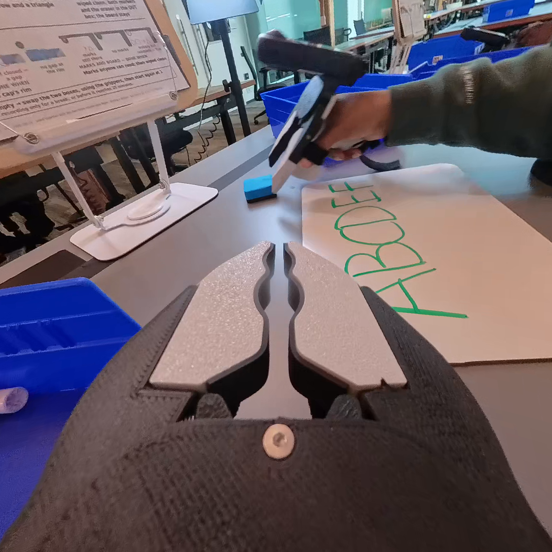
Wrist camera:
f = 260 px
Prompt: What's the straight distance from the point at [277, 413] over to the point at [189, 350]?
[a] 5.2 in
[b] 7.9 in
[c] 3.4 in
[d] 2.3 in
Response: a

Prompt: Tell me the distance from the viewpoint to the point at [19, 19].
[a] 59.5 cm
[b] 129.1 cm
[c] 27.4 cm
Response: c

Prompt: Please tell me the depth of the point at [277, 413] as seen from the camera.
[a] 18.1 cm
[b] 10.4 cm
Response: a

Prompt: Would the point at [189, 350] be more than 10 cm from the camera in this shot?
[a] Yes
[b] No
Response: b

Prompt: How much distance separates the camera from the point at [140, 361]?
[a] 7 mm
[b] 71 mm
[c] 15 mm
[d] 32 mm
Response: b

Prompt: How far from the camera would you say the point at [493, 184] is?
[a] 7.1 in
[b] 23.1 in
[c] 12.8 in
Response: c

